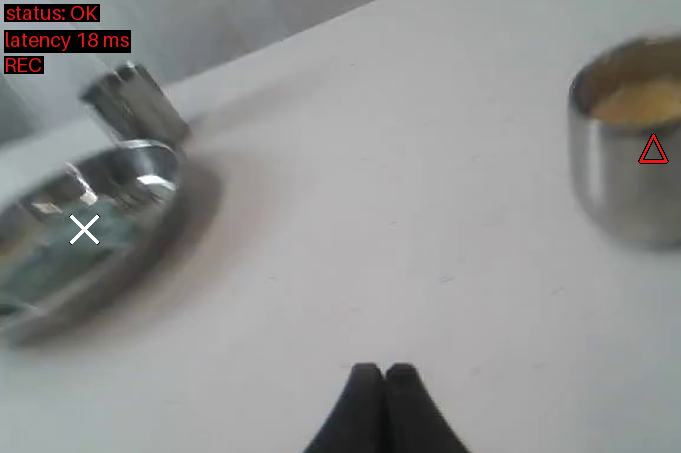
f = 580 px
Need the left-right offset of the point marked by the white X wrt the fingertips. 243 millimeters left.
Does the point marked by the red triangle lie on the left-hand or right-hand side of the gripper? Right.
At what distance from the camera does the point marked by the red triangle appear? 241 millimeters.
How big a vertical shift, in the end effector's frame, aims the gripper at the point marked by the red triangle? 27 millimeters up.
